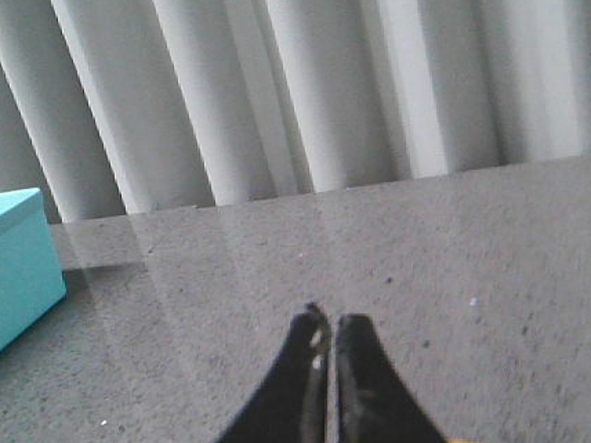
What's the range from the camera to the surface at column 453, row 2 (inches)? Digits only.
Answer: 24.7
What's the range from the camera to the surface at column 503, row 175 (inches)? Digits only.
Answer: 24.7
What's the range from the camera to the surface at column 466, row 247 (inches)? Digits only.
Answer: 20.3
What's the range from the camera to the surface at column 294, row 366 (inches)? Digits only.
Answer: 3.7
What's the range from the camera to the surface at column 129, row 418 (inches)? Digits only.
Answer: 17.0
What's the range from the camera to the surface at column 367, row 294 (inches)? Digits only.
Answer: 19.3
